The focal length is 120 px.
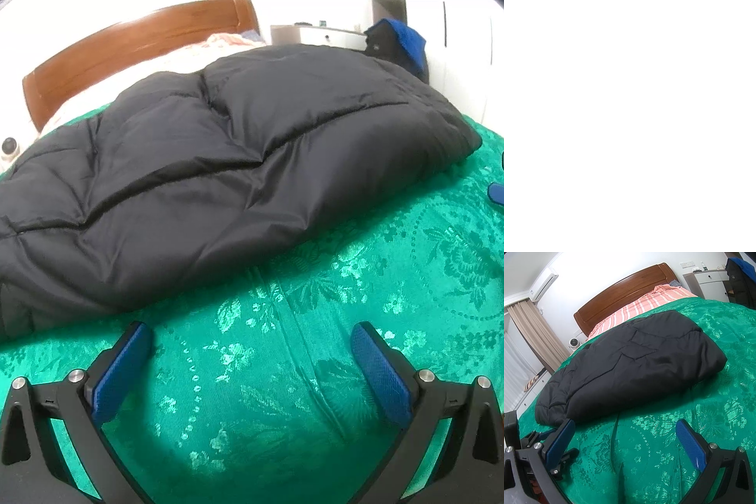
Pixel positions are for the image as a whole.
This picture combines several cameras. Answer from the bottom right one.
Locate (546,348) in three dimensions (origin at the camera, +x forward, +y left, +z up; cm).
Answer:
(204.8, 174.1, 65.2)

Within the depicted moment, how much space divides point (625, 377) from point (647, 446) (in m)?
0.094

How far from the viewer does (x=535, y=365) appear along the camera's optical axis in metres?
2.154

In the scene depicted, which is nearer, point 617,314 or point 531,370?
point 617,314

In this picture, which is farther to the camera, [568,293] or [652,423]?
[568,293]

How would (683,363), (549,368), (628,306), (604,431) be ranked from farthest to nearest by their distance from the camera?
(549,368) → (628,306) → (604,431) → (683,363)

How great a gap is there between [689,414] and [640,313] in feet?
4.438

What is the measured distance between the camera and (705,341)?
12.9 centimetres

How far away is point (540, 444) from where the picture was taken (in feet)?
0.185

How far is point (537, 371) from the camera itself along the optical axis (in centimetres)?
221.9

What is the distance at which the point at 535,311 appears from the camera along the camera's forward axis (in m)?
1.868

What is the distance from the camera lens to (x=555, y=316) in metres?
2.042

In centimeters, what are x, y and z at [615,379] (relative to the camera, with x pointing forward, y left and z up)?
(16.7, 2.0, -0.2)

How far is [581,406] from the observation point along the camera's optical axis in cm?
18.7

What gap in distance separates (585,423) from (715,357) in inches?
9.74

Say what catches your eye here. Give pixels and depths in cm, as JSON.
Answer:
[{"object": "jacket", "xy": [633, 372], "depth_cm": 15.8}, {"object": "polished brown wooden headboard", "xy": [623, 294], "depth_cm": 156.5}, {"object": "bedspread", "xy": [720, 426], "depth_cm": 9.3}, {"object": "pink striped sheet", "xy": [642, 306], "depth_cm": 133.2}]

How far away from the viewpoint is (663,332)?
0.172 m

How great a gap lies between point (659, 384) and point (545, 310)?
3.124m
